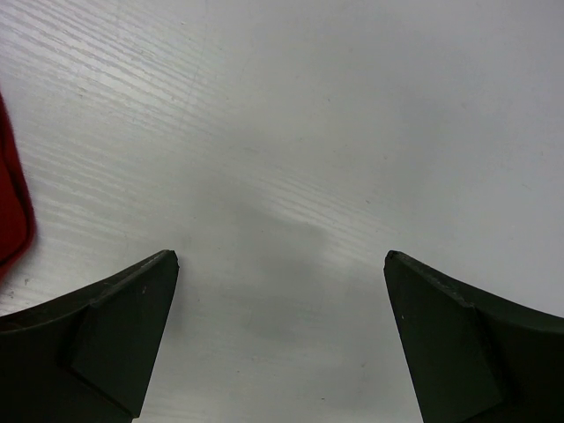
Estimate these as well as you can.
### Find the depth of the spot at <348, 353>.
Around 0.187 m.

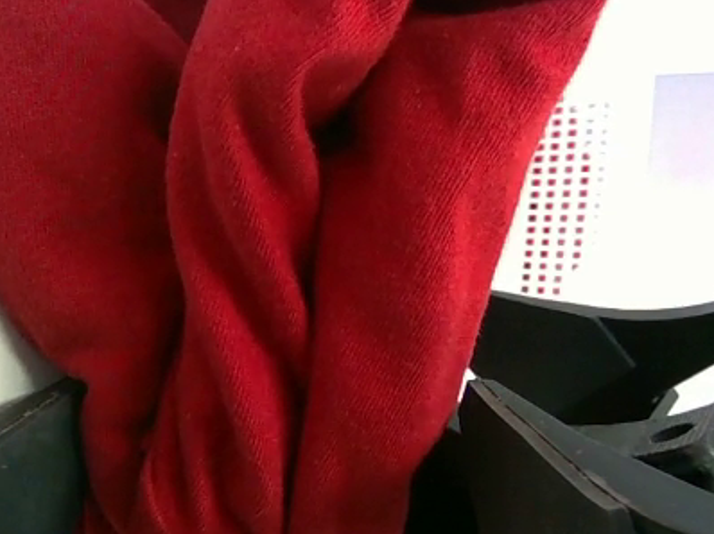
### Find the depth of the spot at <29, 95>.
Around 0.108 m.

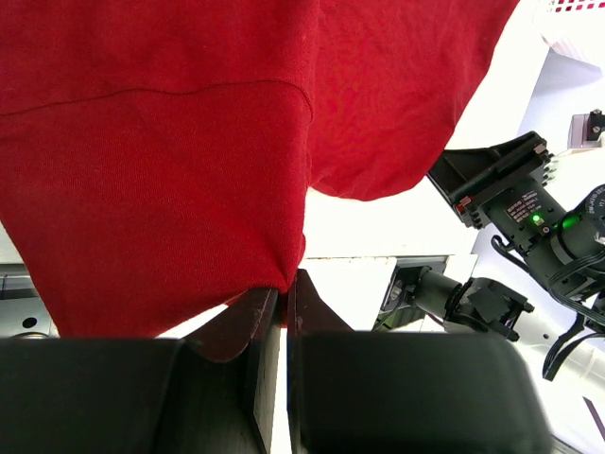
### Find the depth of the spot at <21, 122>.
Around 0.161 m.

